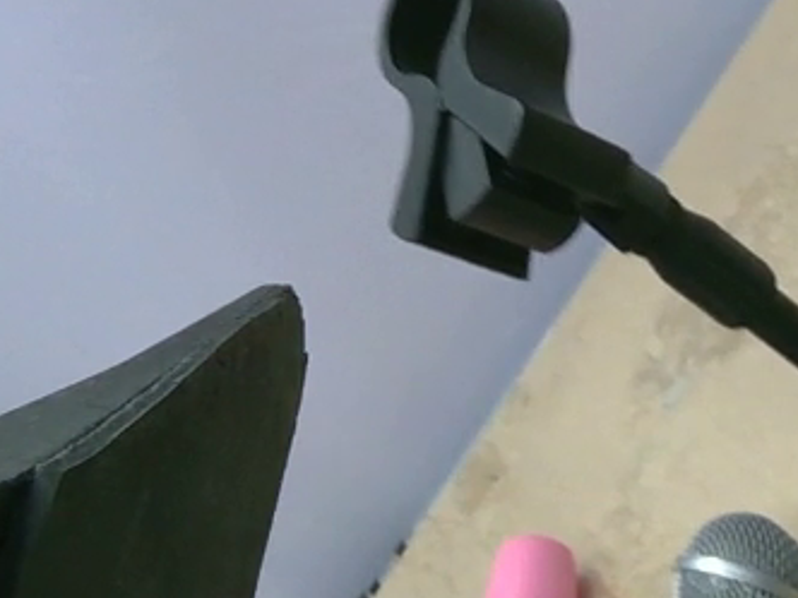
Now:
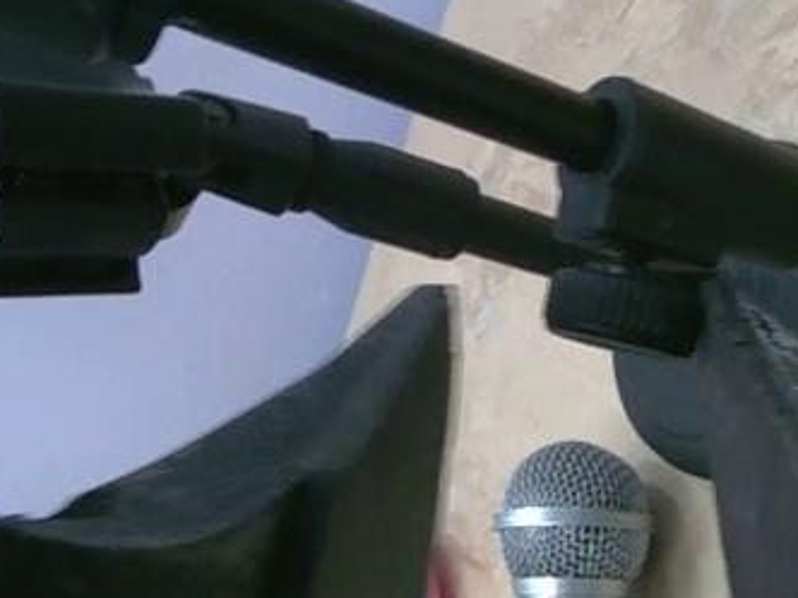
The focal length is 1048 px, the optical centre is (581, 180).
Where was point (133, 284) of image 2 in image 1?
[523, 272]
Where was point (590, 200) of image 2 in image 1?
moved
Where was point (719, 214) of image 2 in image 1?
moved
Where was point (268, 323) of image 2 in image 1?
[456, 337]
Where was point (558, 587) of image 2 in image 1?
out of view
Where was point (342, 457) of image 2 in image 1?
on the gripper
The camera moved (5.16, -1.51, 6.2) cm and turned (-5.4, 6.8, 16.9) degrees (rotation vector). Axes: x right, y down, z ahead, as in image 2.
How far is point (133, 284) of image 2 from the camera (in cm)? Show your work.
In image 1: (523, 272)
Lens distortion: small
With the camera's turn undone = (523, 272) rotated by (5.4, -6.8, -16.9) degrees = (414, 206)
Shift in x = 414 - 133 = 281 px
Pixels from centre = 414 - 581 = -167 px
Depth = (focal length * move right - pixels from centre * move ahead) / shift = (1048 * 5.16 - (-167) * 6.2) / 281 = (5407.68 - (-1035.4)) / 281 = 6443.08 / 281 = 22.9 cm
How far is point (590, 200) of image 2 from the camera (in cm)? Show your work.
In image 1: it moved, so can't triangulate
Depth by eye ~ 14.4 cm
